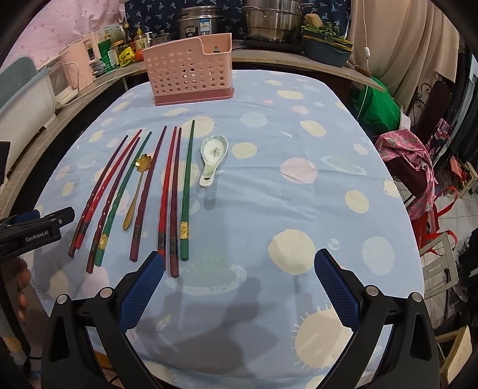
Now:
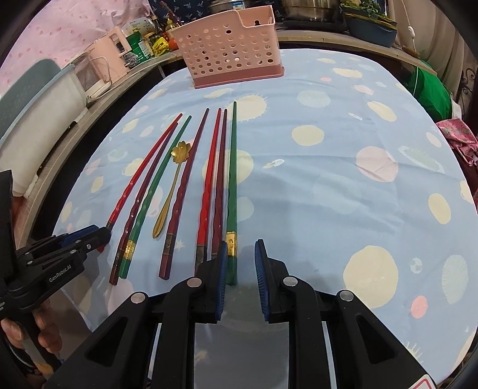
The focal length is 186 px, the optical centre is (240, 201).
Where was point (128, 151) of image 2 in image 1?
[96, 160]
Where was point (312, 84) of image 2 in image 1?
[255, 106]
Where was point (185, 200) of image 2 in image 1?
[147, 200]
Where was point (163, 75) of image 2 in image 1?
[126, 88]
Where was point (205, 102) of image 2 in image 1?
[163, 120]
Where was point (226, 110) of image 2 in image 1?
[180, 128]
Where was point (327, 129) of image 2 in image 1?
[260, 145]
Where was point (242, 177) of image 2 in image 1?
[191, 182]
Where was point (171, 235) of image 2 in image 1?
[138, 227]
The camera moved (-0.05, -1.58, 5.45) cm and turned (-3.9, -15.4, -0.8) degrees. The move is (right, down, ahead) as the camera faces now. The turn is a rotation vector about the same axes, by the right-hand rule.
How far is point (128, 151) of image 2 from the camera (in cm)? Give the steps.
Match in image 1: (96, 160)
Lens distortion: too large to triangulate
Depth by eye: about 26.2 cm
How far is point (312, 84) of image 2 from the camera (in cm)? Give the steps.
Match in image 1: (255, 106)
Lens distortion: too large to triangulate
Depth by eye: about 23.6 cm
